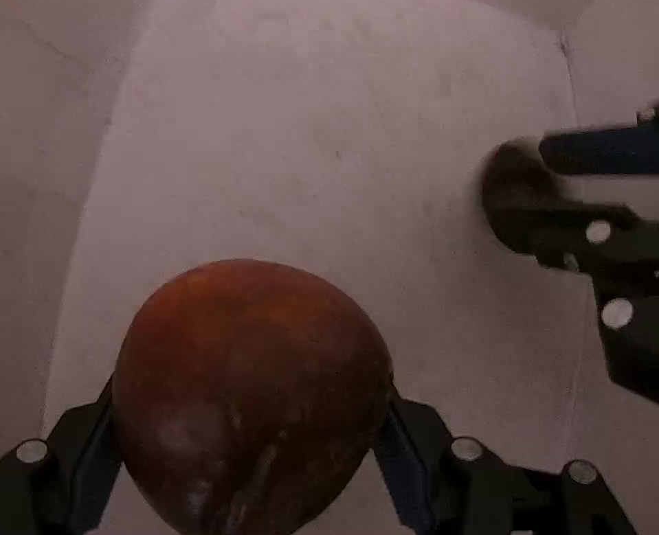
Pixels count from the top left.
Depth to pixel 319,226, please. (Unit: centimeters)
16.8
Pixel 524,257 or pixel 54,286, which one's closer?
pixel 54,286
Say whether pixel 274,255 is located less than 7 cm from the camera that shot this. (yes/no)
no
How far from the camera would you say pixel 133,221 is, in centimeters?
15.8
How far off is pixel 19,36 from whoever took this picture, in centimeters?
9.2
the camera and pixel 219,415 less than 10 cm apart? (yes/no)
yes
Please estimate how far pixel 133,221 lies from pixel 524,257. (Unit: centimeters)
17.0
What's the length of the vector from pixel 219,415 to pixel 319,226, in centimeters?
10.7
